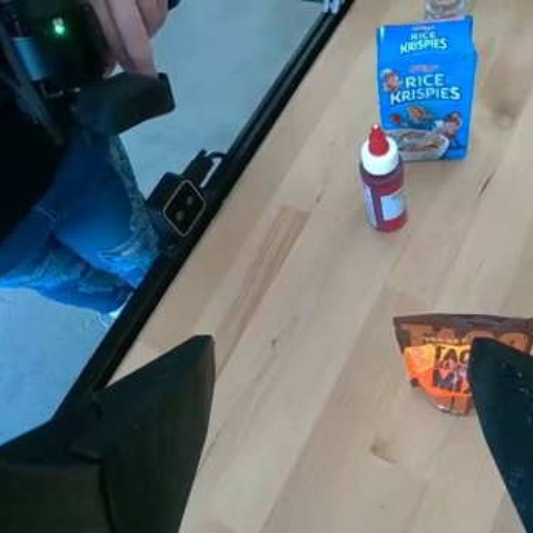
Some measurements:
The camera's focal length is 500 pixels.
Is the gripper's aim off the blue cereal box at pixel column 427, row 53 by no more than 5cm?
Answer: no
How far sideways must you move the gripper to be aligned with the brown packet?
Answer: right: 7.1cm
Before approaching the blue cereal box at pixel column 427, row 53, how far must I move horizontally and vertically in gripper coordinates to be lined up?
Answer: right: 8.4cm, then up: 7.9cm
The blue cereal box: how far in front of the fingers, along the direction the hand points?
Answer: ~31.1cm
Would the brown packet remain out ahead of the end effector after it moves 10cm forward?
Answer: yes
